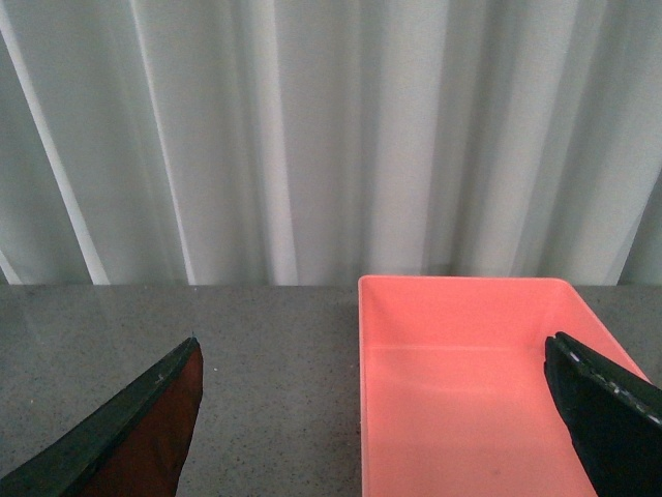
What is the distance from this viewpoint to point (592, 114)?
0.554 meters

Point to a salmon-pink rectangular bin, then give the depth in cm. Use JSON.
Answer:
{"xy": [465, 312], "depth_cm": 51.4}

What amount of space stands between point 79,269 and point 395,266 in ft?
1.782

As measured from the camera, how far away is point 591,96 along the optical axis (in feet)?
1.778

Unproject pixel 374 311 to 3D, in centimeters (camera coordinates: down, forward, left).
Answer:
(7.2, 51.9, -5.5)

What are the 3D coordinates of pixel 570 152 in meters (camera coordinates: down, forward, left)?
(-0.144, 0.582, -0.340)

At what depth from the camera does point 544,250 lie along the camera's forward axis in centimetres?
67.0

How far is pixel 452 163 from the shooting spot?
58.6 centimetres

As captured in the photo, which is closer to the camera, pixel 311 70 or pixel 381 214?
pixel 311 70

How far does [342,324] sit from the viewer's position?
1.928ft

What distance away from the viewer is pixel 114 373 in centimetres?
50.9

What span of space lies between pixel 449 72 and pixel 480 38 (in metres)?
0.053

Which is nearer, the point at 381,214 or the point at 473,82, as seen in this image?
the point at 473,82

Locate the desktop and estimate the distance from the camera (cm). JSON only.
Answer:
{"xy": [260, 393], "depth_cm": 47.7}

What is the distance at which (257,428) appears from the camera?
0.436 metres

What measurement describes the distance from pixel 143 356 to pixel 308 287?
264 mm

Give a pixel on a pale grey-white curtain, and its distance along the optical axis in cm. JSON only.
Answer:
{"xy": [311, 136], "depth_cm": 56.4}

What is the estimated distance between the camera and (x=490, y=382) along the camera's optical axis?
48.4cm

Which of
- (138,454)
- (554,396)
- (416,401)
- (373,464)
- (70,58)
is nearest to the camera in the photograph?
(138,454)

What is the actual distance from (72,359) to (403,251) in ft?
1.586
